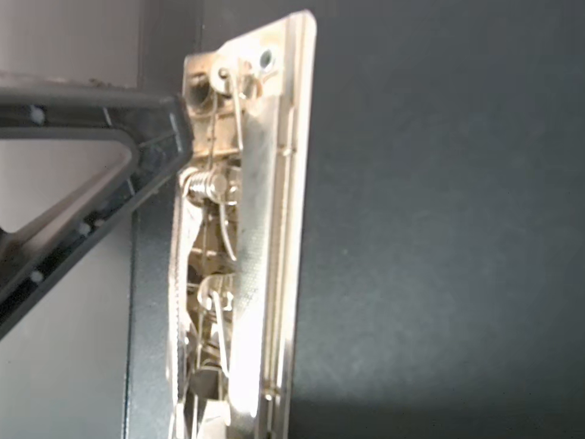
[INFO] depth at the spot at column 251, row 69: 9 centimetres.
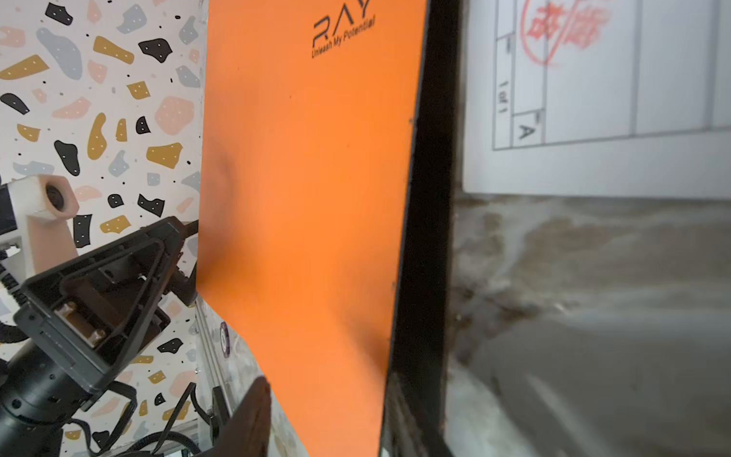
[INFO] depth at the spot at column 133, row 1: 41 centimetres.
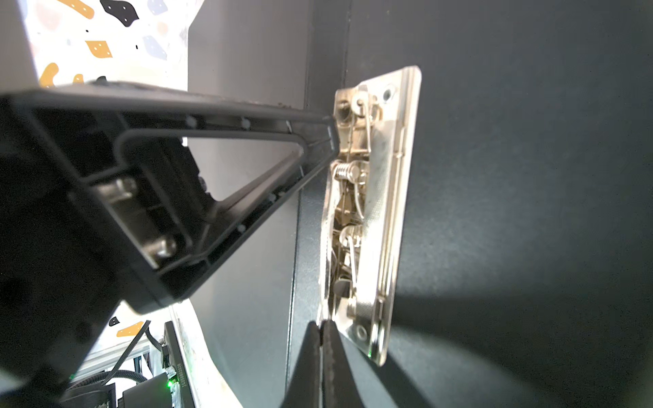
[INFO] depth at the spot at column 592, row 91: 5 centimetres.
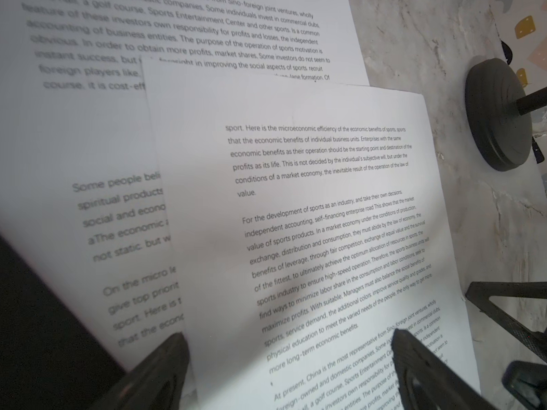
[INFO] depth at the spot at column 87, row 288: 9 centimetres.
